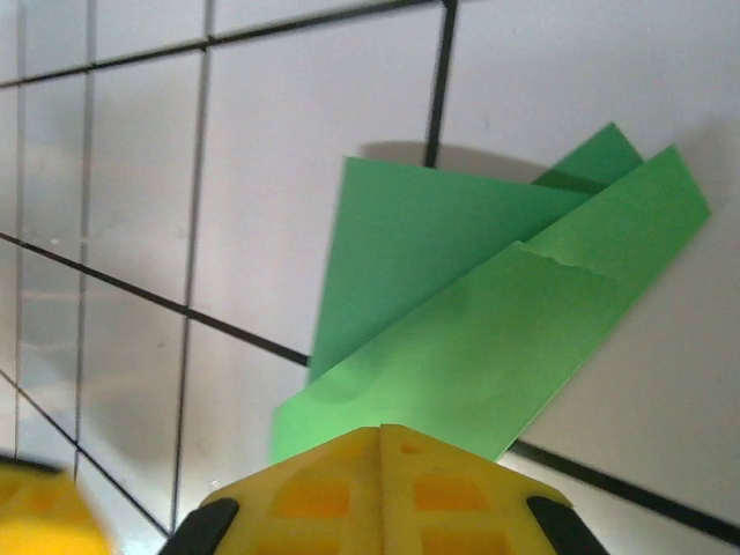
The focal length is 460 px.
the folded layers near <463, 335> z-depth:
10.3 centimetres
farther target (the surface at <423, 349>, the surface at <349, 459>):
the surface at <423, 349>
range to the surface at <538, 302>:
9.4 centimetres
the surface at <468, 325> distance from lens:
10.2 centimetres
